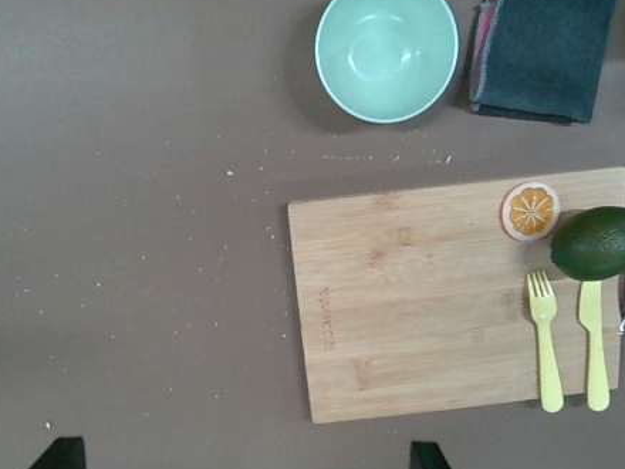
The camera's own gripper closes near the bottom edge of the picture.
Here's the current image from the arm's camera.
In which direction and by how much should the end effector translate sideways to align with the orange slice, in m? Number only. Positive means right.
0.246
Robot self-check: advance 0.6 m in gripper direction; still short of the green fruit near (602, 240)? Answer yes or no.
No
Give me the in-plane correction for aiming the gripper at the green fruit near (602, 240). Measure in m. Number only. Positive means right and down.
[0.290, -0.034]
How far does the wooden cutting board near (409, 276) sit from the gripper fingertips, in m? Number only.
0.404
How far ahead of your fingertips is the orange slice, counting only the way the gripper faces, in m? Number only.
0.370
